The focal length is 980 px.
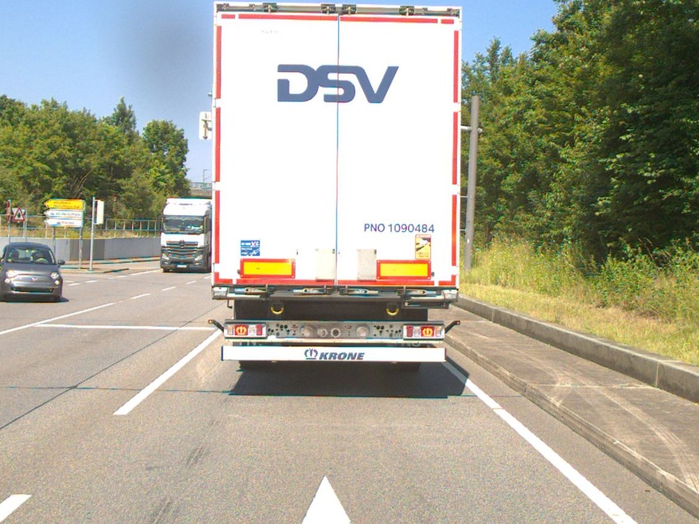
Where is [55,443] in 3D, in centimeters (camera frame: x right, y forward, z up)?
(-230, 769, -135)

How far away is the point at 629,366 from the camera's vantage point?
1194 cm

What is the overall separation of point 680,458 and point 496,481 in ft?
4.47

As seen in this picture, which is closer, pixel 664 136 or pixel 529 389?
pixel 529 389

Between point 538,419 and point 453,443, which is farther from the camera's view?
point 538,419

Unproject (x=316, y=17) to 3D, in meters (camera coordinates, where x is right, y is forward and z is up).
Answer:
(-0.34, 9.98, 2.38)

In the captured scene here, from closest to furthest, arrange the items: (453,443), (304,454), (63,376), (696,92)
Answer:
(304,454)
(453,443)
(63,376)
(696,92)

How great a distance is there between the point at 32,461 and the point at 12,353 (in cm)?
751

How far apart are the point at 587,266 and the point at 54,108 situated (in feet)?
193

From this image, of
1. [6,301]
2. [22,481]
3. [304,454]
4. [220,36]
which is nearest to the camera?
[22,481]

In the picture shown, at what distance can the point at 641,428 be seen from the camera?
8.14m

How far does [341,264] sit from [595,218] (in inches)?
519

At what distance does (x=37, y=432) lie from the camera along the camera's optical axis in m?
8.20

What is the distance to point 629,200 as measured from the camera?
20099mm

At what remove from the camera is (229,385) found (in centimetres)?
1120

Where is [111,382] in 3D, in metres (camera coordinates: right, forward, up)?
(-2.71, 11.16, -1.31)

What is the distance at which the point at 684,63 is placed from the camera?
18887 mm

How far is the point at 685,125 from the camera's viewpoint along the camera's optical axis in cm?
1823

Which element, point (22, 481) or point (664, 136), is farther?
point (664, 136)

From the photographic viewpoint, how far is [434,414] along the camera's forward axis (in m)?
9.52

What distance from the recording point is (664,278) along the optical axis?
1845 cm

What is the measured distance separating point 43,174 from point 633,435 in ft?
209

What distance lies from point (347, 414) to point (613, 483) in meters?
3.24
